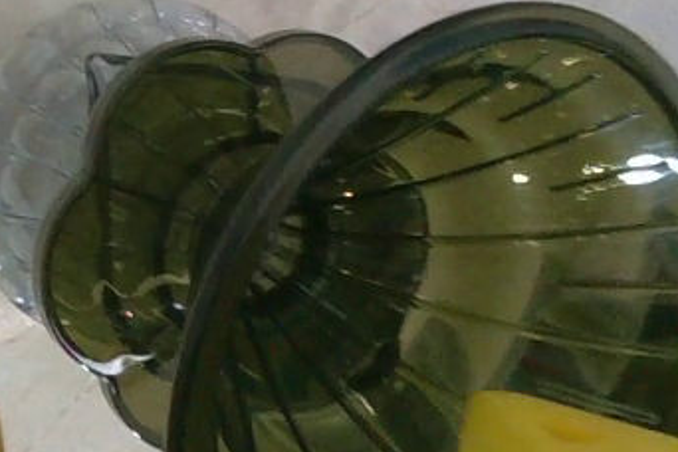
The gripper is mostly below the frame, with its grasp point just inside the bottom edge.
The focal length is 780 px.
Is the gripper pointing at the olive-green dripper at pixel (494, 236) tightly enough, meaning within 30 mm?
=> no
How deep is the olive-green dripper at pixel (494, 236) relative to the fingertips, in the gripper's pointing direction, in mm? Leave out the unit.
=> 60
